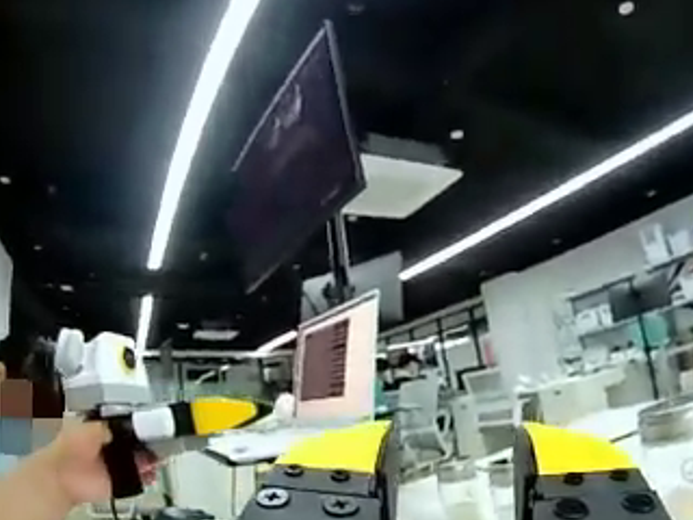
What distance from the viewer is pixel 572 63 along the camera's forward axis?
2678mm

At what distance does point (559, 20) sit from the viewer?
2332 mm

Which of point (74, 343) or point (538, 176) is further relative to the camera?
point (538, 176)

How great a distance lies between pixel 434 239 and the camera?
5.041m

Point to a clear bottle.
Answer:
(464, 495)

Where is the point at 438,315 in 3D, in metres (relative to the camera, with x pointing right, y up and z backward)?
(1.175, -0.724, -5.831)

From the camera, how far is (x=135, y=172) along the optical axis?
360.0cm

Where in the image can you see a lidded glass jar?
[676, 449]

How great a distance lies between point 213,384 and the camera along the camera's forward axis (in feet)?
18.646

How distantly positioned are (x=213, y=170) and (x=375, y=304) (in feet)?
10.463

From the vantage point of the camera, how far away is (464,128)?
336.7cm

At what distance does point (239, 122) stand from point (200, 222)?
156.2 centimetres

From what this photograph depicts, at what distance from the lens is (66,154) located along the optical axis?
10.790ft

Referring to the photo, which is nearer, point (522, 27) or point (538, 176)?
point (522, 27)

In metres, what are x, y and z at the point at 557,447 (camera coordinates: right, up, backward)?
(0.043, -0.042, -0.085)

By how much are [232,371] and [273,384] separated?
699 mm

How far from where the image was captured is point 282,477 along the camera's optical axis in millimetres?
83

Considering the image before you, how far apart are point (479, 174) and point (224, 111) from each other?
7.554 feet
